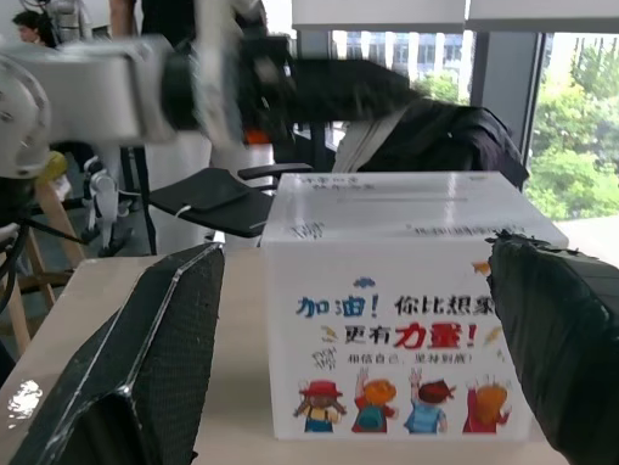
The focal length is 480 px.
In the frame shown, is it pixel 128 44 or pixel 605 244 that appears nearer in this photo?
pixel 128 44

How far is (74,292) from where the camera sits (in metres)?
0.49

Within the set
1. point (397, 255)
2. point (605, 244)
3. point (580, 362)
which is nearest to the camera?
point (580, 362)

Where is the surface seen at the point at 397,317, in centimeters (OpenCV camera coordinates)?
(4.7, 4.5, 25.8)

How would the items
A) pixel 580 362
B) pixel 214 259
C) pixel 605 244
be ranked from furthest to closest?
pixel 605 244, pixel 214 259, pixel 580 362

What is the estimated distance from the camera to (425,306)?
0.25 meters

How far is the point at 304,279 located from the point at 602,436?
0.634 ft

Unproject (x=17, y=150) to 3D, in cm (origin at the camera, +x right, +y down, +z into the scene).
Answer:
(-15.6, -4.4, 25.5)

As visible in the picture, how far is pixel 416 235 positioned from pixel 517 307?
0.15 metres

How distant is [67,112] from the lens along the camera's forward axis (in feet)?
0.82

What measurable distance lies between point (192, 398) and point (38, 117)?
22.6 cm

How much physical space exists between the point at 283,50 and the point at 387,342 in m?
0.17

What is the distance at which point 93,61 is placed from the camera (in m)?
0.24

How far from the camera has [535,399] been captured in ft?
0.27

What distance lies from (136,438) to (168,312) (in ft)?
0.06

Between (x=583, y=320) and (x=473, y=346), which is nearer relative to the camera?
(x=583, y=320)

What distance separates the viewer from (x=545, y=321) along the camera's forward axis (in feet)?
0.26

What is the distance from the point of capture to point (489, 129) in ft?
2.85

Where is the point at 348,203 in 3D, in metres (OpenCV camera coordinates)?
(0.023, -0.017, 0.281)

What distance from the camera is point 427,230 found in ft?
0.81

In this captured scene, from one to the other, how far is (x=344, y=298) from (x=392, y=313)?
2.7cm

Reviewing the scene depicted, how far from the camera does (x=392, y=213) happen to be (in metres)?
0.27
